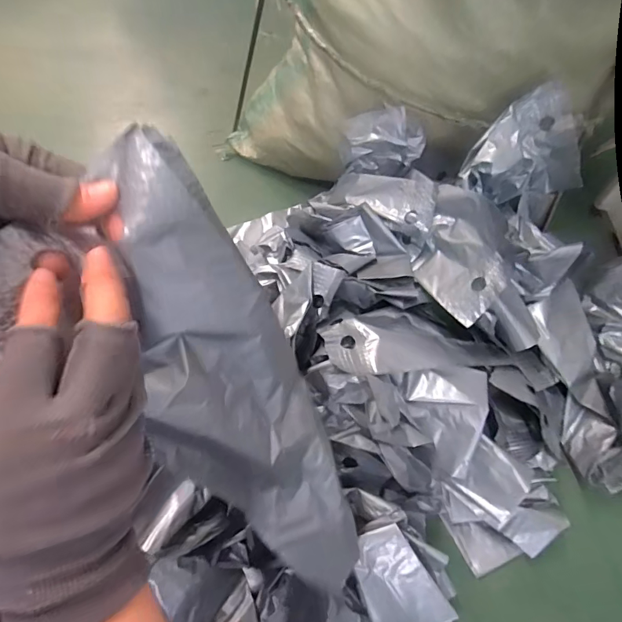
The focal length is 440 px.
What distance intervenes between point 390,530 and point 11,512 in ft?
1.29

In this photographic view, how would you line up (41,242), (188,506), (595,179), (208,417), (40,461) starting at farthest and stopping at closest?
(595,179) > (188,506) > (208,417) > (41,242) > (40,461)

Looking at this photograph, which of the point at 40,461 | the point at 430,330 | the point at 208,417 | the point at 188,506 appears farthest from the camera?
the point at 430,330

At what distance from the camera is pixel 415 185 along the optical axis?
0.58 m

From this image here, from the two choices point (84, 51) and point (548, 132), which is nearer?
point (548, 132)

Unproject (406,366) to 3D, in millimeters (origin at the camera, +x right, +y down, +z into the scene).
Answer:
(112, 65, 510)

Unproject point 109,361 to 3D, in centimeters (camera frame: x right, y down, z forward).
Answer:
(-8.8, 2.2, 19.1)

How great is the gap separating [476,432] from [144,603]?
40.3 cm

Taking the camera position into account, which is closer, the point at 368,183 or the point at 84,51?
the point at 368,183

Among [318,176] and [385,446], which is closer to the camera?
[385,446]

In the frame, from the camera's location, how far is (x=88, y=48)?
1165mm

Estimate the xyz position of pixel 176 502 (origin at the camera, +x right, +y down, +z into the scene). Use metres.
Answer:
(-0.146, 0.208, 0.475)

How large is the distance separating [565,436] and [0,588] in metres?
0.65

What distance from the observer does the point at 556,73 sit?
56.4 cm

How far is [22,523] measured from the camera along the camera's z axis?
180 mm

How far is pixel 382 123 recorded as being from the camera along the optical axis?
60.1 cm

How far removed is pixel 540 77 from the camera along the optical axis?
57.1cm

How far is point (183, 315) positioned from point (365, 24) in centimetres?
56.8

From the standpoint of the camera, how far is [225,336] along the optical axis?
0.30 metres

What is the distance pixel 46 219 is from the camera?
0.734 ft

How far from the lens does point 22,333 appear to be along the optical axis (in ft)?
0.62

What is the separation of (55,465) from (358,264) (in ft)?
1.57

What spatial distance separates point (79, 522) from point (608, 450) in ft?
2.02
